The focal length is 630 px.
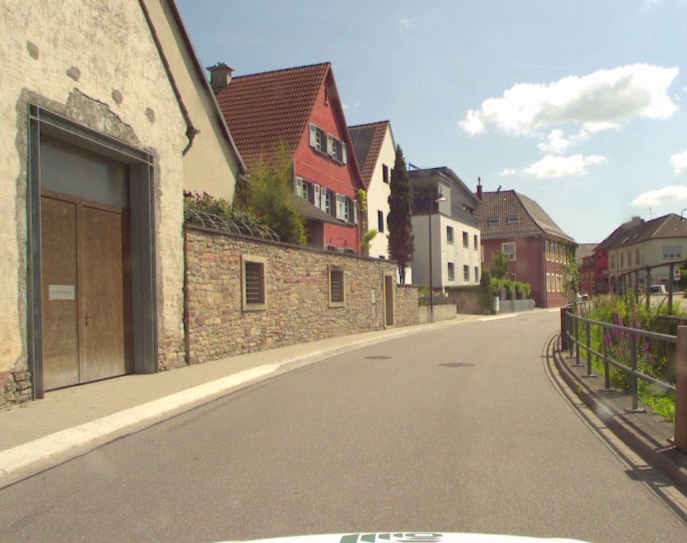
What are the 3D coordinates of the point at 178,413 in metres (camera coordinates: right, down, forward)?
(-2.22, 1.90, 8.66)

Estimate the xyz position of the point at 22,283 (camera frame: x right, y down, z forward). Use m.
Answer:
(-4.47, 0.18, 9.16)

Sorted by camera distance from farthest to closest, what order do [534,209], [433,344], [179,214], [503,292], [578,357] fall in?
1. [534,209]
2. [503,292]
3. [433,344]
4. [179,214]
5. [578,357]

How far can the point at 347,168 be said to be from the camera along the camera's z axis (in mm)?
30273

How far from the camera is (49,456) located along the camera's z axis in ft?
21.0

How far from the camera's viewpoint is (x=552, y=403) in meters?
8.80

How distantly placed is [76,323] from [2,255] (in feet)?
7.67

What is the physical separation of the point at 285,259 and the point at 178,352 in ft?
19.1

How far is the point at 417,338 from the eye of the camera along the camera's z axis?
22779 mm

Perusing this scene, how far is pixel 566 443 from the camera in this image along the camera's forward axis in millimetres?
6320

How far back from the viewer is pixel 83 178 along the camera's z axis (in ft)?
36.9

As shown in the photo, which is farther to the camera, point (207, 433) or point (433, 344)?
point (433, 344)

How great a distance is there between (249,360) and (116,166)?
505cm

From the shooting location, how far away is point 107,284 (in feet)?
38.5

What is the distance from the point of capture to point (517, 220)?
63.8 m

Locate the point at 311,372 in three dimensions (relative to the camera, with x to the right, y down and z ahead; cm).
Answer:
(-62, 208, 1309)

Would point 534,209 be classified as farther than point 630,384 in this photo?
Yes

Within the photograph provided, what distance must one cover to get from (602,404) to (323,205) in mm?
20163

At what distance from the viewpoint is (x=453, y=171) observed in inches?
1992

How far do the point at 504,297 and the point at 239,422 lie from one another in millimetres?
42561

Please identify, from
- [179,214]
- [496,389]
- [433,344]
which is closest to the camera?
[496,389]

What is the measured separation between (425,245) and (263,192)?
97.1ft

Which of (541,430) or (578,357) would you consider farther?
(578,357)
